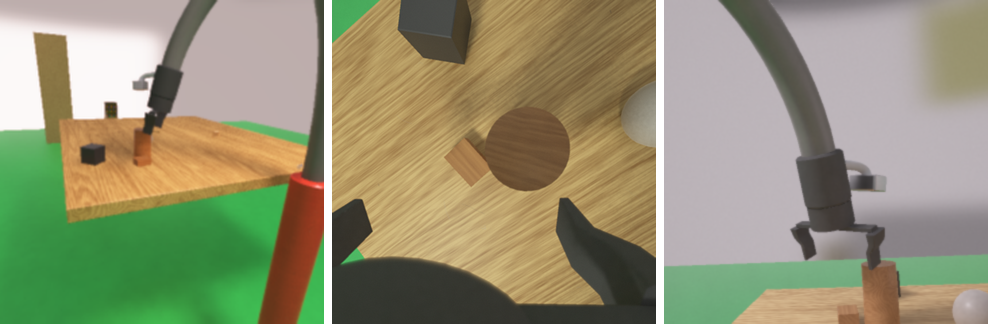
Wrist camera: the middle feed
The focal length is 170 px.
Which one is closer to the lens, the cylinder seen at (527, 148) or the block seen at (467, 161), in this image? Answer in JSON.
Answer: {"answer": "cylinder"}
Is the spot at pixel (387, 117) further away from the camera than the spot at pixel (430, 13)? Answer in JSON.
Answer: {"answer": true}
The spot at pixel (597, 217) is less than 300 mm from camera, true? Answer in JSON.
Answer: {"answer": true}
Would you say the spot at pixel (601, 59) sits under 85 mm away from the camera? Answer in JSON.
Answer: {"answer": false}
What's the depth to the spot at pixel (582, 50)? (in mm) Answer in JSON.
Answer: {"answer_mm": 169}
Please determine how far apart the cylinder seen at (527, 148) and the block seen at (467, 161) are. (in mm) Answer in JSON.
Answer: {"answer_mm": 84}
